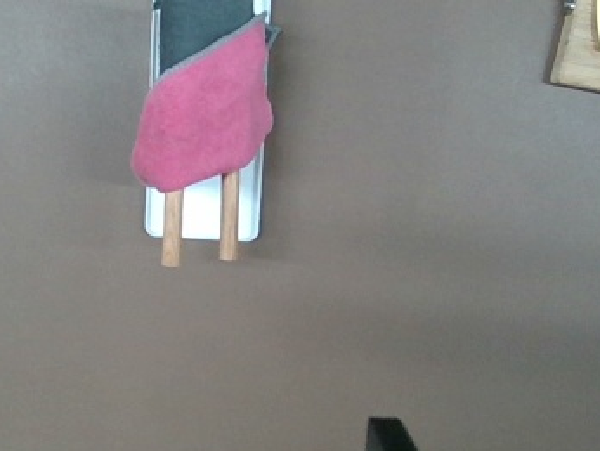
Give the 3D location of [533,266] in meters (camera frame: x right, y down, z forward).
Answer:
(0.214, 0.037, 0.659)

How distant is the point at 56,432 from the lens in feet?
2.111

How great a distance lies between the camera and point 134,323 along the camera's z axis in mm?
635

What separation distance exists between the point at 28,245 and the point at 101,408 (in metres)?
0.175

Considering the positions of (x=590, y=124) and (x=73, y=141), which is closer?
(x=73, y=141)

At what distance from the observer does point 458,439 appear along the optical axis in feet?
2.224

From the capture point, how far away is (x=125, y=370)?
64.1 cm

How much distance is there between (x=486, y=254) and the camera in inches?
25.73

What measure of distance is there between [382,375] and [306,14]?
34.6 cm

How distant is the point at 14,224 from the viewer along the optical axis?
2.005ft

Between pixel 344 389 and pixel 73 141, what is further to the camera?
pixel 344 389

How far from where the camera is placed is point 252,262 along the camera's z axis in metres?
0.636

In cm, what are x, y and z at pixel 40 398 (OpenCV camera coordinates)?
(-25.4, 17.0, 63.7)

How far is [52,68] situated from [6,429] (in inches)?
14.02

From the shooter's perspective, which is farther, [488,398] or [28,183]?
[488,398]

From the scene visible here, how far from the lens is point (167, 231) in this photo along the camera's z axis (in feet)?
1.640

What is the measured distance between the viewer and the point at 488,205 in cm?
64.7

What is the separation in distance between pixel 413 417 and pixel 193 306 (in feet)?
0.779

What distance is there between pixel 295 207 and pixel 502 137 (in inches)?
7.80

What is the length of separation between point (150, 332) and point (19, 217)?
16.6 cm

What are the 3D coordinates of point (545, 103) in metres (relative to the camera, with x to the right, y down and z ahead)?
(0.220, -0.111, 0.638)
